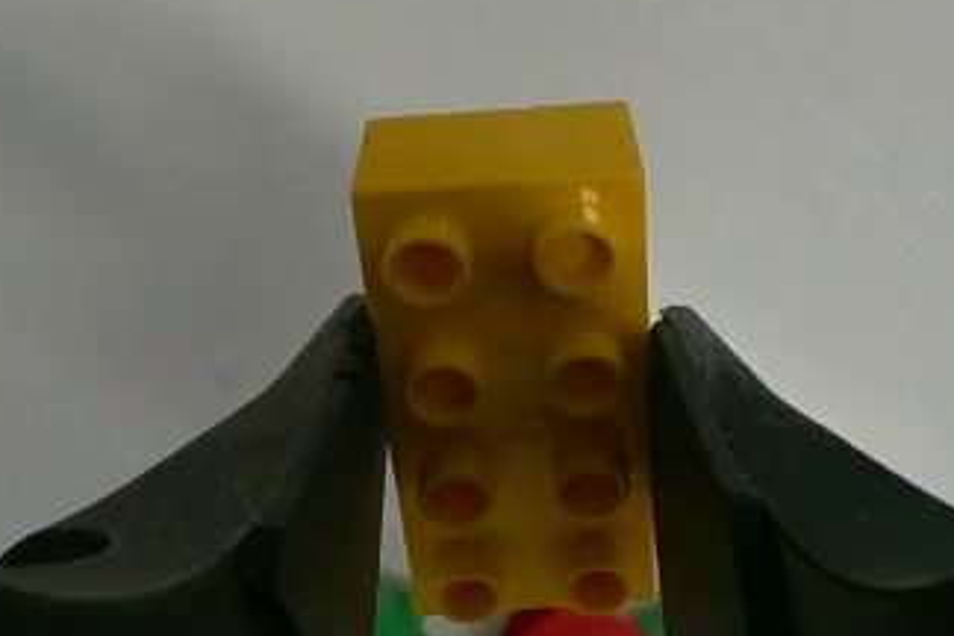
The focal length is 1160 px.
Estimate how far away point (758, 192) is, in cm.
33.3
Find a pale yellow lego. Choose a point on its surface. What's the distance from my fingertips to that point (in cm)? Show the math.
Where the fingertips would meet: pixel (520, 334), depth ≈ 14.9 cm
Pale yellow lego: pixel (499, 216), depth ≈ 12.4 cm
Forward = object depth − fingertip depth = 12.4 − 14.9 = -2.5 cm
Right of the fingertips ≈ -0.2 cm
Down from the fingertips ≈ -1.6 cm
Straight-line distance = √(forward² + right² + down²) = √((-2.5)² + (-0.2)² + (-1.6)²) = 3.0 cm
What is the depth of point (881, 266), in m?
0.33
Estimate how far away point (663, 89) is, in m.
0.33
